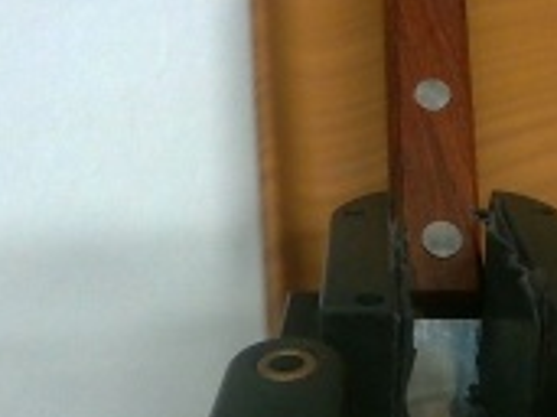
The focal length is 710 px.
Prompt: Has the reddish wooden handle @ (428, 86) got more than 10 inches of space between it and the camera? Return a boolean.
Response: False

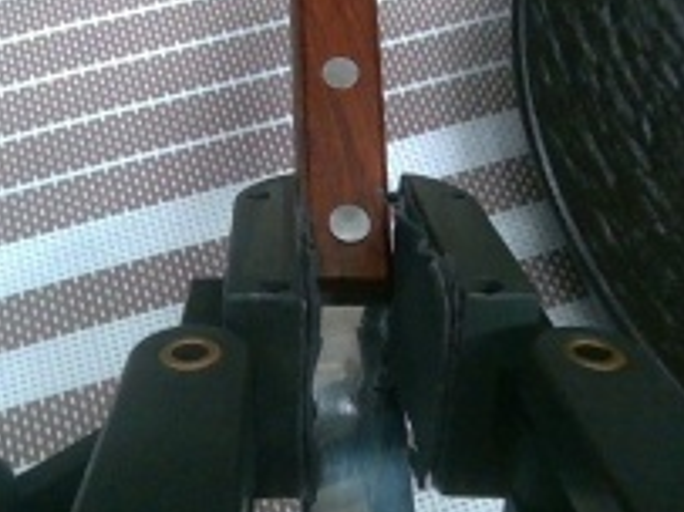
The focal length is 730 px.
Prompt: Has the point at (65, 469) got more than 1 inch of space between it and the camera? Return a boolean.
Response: True

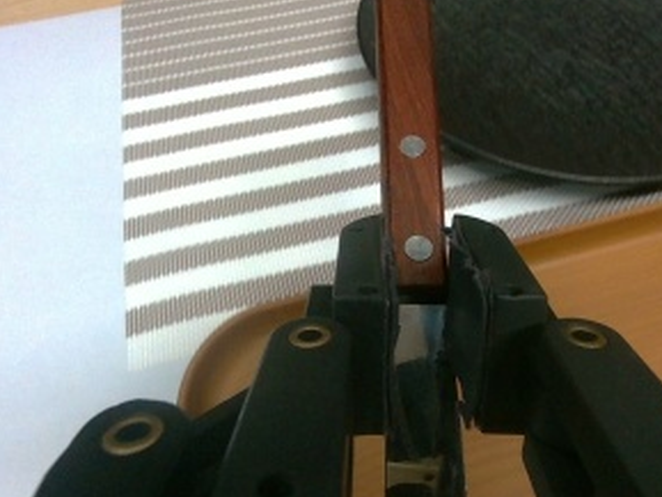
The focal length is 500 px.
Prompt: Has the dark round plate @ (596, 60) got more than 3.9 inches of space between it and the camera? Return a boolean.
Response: True

